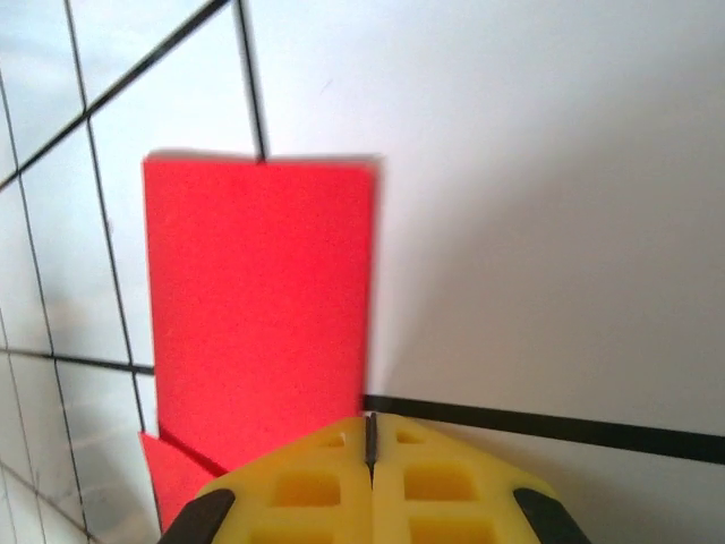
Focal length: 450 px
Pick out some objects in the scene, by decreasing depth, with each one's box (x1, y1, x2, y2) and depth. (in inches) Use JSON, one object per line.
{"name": "red paper piece", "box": [140, 433, 214, 529], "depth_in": 6.4}
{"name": "red paper piece", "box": [144, 155, 375, 470], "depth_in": 4.4}

